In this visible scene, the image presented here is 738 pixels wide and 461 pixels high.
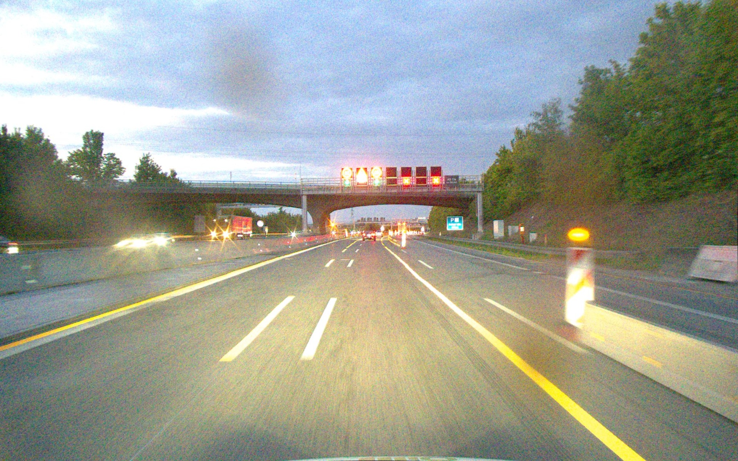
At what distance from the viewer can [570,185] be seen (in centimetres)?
5553

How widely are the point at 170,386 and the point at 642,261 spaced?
21.9 m

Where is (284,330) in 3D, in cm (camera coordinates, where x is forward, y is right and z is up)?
(955, -139, -153)

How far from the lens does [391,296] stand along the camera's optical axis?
14626 millimetres

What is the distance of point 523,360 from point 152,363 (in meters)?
4.28

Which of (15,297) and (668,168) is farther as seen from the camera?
(668,168)

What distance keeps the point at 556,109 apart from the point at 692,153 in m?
39.3

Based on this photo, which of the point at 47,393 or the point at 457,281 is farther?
the point at 457,281

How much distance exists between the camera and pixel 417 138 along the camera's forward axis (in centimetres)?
7506

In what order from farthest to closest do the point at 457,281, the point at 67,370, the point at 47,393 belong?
the point at 457,281 → the point at 67,370 → the point at 47,393

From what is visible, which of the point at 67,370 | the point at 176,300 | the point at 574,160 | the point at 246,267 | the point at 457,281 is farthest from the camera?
the point at 574,160

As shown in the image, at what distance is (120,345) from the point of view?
8.17 m

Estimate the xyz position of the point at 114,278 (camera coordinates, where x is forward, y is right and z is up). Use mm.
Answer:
(18098, -7590, -1442)

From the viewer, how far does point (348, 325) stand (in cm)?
1002

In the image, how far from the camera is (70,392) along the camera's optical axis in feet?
18.9

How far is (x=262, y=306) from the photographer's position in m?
12.4

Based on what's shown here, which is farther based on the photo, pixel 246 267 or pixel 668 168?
pixel 668 168

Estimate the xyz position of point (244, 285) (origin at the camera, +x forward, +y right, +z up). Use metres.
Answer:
(17.13, -3.59, -1.54)

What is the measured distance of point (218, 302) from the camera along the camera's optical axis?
42.5ft

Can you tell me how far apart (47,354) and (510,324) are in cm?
669

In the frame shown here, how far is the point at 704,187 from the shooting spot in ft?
108

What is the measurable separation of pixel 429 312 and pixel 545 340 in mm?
3313

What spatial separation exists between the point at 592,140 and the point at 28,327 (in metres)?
55.2
